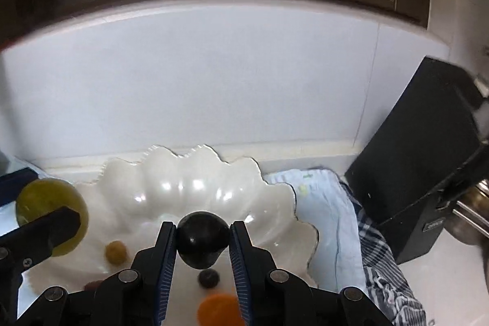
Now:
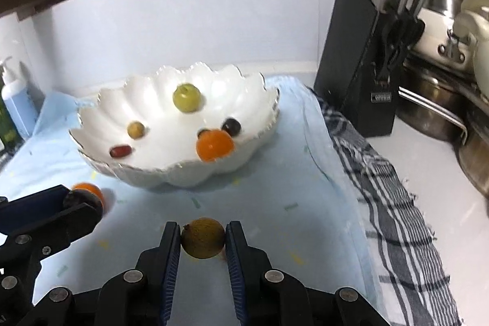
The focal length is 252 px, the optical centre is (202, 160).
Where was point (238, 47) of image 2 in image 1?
[258, 123]
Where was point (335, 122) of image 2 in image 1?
[371, 245]
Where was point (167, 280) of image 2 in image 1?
on the gripper
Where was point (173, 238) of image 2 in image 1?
on the gripper
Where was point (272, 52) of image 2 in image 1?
[302, 130]
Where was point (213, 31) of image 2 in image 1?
[226, 101]
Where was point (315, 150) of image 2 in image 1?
hidden
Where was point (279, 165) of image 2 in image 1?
out of view
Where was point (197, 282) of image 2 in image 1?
out of view
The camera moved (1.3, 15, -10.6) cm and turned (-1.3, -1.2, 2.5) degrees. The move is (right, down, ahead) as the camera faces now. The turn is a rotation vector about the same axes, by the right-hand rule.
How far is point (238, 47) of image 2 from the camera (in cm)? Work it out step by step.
Same point in image 1: (258, 123)
Lens distortion: too large to triangulate
Estimated depth ≈ 43.1 cm
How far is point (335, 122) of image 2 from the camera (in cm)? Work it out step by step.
Same point in image 1: (371, 245)
Lens distortion: too large to triangulate
Estimated depth ≈ 35.3 cm
